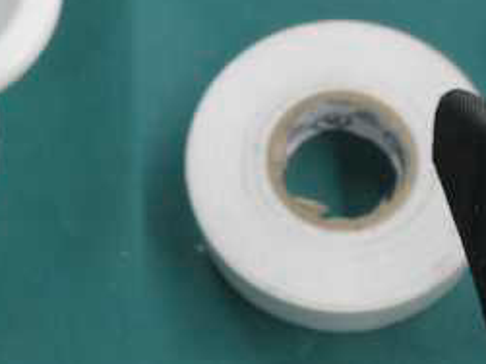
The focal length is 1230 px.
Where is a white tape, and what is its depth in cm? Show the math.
Position in the image: (363, 80)
Opposite edges: (319, 327), (333, 22)
Span in pixels = sqrt((333 - 319)^2 + (327 - 22)^2) = 305 px
Real span ≈ 7.7 cm
Depth = focal length * real span / span in pixels = 1230 * 7.7 / 305 = 31.1 cm
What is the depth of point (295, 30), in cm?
31.5
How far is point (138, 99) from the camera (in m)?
0.330
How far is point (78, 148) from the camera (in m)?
0.325
